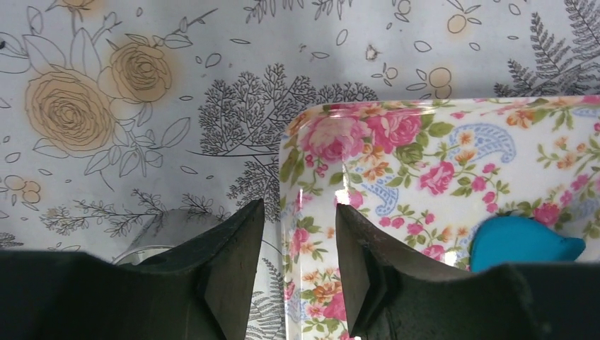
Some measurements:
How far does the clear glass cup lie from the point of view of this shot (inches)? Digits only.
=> 6
